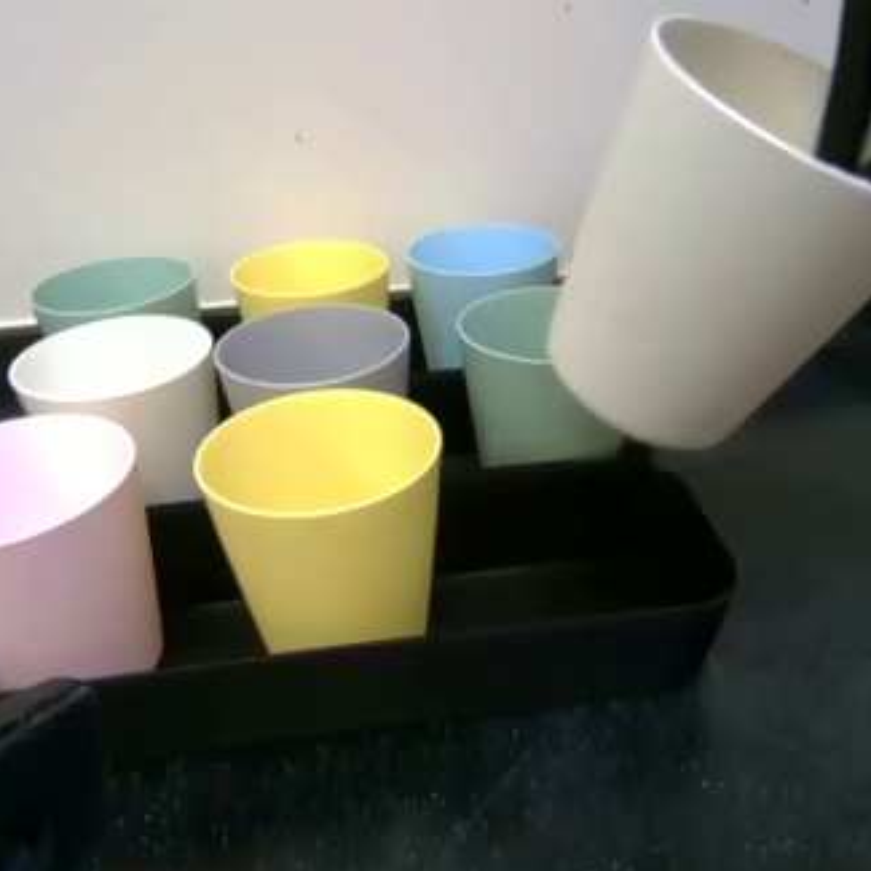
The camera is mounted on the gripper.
How far away is the green cup near (537, 427) from the hand's fingertips?
=> 25 centimeters
In the direction the gripper is pointing, how far off is the yellow cup near (317, 464)?
=> 20 centimeters
Quick one: lateral offset from the jaws to the pink cup near (20, 483)?
=> 16 centimeters to the left
Should the TCP slide left or right to align with the black tray near (585, 572)?
=> right
how far is the pink cup near (20, 483) in front of gripper along the direction its pointing
=> 18 centimeters
how far do the fingers have to go forward to get to the black tray near (585, 572)
=> 22 centimeters
